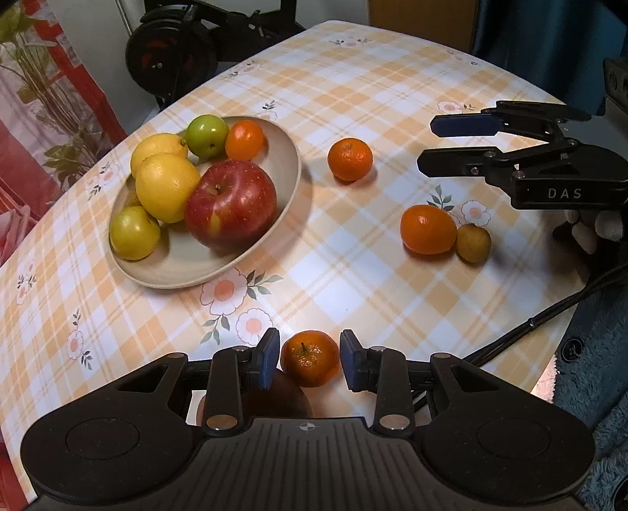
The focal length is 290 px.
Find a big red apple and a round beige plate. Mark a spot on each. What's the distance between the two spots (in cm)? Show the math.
Big red apple: pixel (232, 206), depth: about 17.9 cm
Round beige plate: pixel (179, 261), depth: about 23.2 cm
Gap in the image plane: about 6.9 cm
Depth gap = 23.2 - 17.9 = 5.3 cm
Distance = sqrt(gap in the image plane^2 + depth gap^2) = sqrt(6.9^2 + 5.3^2) = 8.7 cm
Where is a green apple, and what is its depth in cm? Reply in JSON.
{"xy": [206, 133], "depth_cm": 25.1}
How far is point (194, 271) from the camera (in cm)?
22.4
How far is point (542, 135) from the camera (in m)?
0.147
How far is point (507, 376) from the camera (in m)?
0.157
